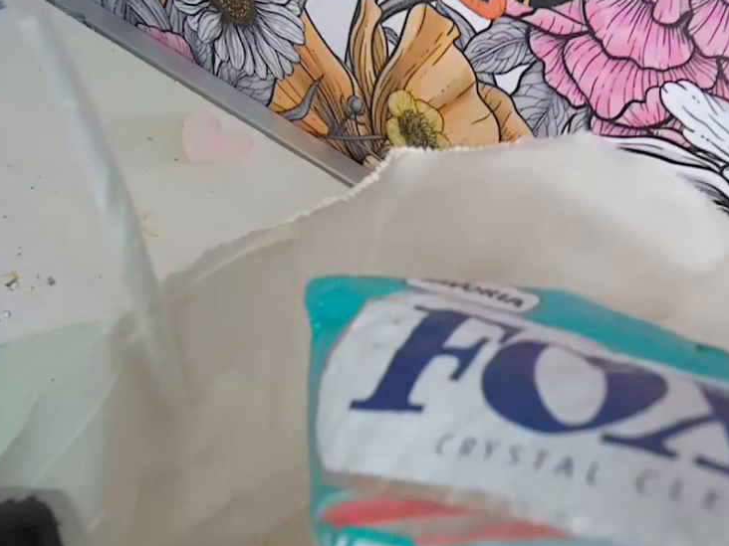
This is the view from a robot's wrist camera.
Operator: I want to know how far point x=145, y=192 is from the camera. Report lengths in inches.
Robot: 20.1
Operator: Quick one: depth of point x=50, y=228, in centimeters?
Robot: 48.3
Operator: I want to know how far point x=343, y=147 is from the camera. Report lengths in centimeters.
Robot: 58.6
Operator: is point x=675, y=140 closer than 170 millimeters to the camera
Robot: no
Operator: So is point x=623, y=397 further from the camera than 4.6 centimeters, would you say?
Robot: yes
